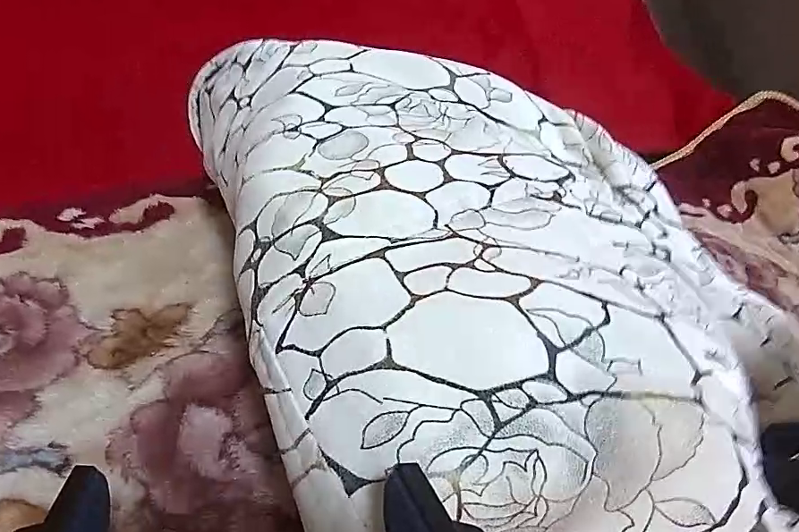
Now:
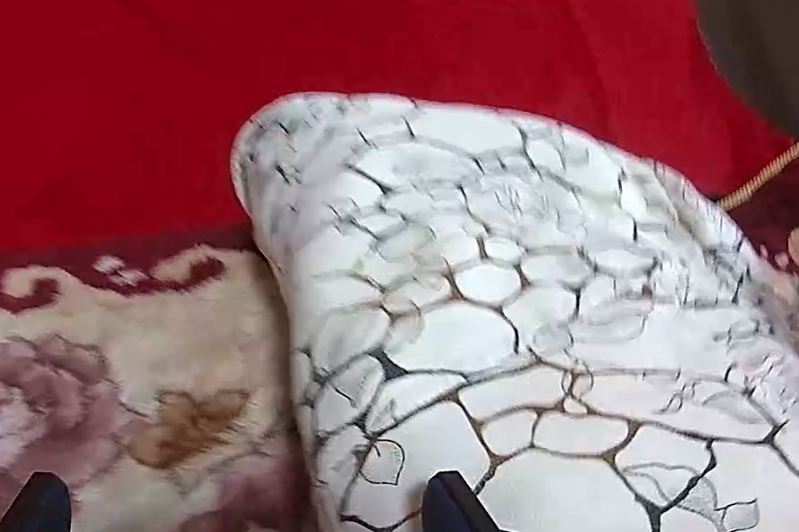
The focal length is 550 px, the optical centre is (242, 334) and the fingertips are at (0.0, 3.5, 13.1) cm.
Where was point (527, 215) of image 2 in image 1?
[453, 125]
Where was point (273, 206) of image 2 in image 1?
[225, 129]
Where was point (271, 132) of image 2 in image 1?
[225, 68]
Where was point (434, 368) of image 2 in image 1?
[365, 234]
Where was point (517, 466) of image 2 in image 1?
[433, 302]
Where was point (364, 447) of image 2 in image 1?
[302, 290]
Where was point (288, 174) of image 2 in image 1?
[241, 101]
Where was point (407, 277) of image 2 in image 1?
[344, 172]
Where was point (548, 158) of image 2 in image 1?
[474, 95]
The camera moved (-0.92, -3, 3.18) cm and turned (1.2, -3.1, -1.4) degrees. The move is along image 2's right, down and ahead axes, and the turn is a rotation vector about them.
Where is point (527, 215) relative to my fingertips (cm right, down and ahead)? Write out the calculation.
In image 1: (453, 125)
Lens distortion: too large to triangulate
Depth by eye ≈ 17.2 cm
Right of the camera ≈ 10.1 cm
Down from the camera ≈ -4.2 cm
From the fingertips = (right, down, depth) - fingertips = (10.1, -4.2, 17.2) - (0.0, 3.5, 13.1) = (10.1, -7.7, 4.1) cm
If I closed now, would that point be between the fingertips? no
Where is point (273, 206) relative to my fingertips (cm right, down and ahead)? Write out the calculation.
In image 1: (225, 129)
Lens distortion: too large to triangulate
Depth by eye ≈ 23.6 cm
Right of the camera = (x - centre x) × depth / focal length = (273 - 242) × 23.6 / 550 = 1.3 cm
Down from the camera = (y - centre y) × depth / focal length = (206 - 334) × 23.6 / 550 = -5.5 cm
From the fingertips = (right, down, depth) - fingertips = (1.3, -5.5, 23.6) - (0.0, 3.5, 13.1) = (1.3, -9.0, 10.5) cm
If I closed now, would that point be between the fingertips? no
